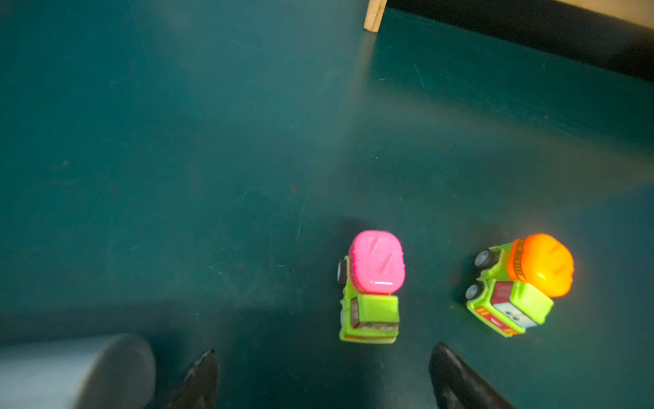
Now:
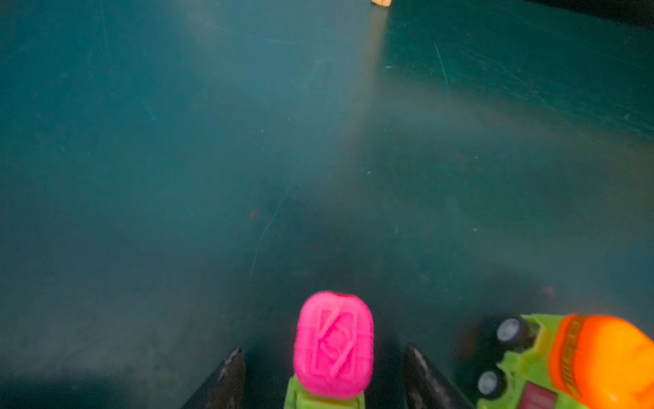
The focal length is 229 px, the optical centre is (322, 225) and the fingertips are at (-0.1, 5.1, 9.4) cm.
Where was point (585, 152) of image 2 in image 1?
[522, 141]
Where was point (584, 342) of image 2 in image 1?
[525, 249]
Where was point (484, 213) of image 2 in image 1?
[459, 184]
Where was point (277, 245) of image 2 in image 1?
[315, 212]
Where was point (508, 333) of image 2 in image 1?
[481, 259]
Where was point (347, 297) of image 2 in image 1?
[383, 232]
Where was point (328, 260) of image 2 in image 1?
[354, 221]
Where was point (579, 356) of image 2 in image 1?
[524, 257]
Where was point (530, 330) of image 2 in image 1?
[495, 255]
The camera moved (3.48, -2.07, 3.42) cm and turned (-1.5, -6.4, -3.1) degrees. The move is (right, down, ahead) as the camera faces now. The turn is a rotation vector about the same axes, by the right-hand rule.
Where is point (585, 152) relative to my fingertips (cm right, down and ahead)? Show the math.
Same point in image 1: (522, 141)
Lens distortion: small, but non-square pixels can throw off triangulation
Depth ~ 13.7 cm
Right of the camera ~ 15.8 cm
Down from the camera ~ -4.2 cm
Offset = (right, down, depth) - fingertips = (15.8, -4.2, 13.7) - (-0.1, 5.1, 9.4) = (15.9, -9.3, 4.3) cm
Is that point where the fingertips would close? no
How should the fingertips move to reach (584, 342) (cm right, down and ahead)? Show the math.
Same point in image 1: (525, 249)
Lens distortion: small
Corrected for the turn = (525, 249) rotated by (1.5, 6.4, 3.1) degrees = (573, 258)
Disparity in y = 258 - 342 = -84 px
Pixels from centre = 258 - 225 = 33 px
Depth = (focal length * move down - pixels from centre * move ahead) / disparity = (229 * (-2.07) - 33 * 3.42) / (-84) = (-474.03 - 112.86) / (-84) = -586.89 / (-84) = 7.0 cm
Right of the camera ~ 8.1 cm
Down from the camera ~ 3.3 cm
Offset = (right, down, depth) - fingertips = (8.1, 3.3, 7.0) - (-0.1, 5.1, 9.4) = (8.2, -1.8, -2.4) cm
Is that point where the fingertips would close? no
